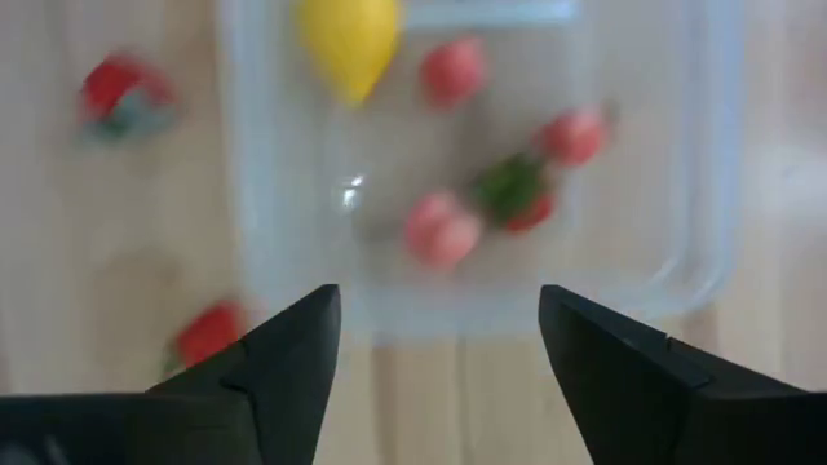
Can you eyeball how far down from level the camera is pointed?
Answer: approx. 86°
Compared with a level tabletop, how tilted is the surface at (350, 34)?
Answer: approx. 28°
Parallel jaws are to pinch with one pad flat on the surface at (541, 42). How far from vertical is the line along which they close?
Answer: approx. 0°
